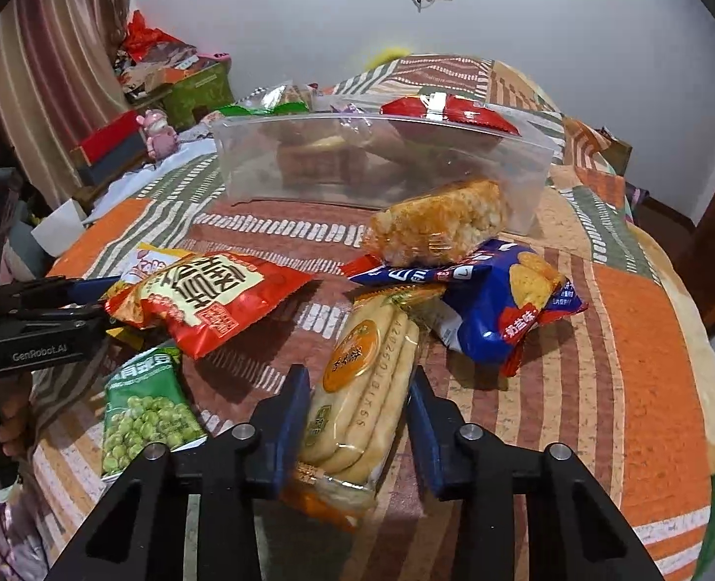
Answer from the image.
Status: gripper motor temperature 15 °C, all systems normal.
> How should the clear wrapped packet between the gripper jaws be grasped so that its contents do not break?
Gently, with light, even pressure.
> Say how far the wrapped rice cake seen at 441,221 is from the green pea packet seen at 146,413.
About 0.153 m.
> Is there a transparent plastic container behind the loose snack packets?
Yes, there is.
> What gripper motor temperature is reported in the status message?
15 °C
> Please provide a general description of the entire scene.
Several packaged snacks lie on a striped, multicoloured cloth in front of a transparent plastic container that holds more packets. Dark gripper jaws reach in from the bottom edge, and part of another black device is visible at the left. A plain pale wall, a curtain and assorted household items appear in the background.
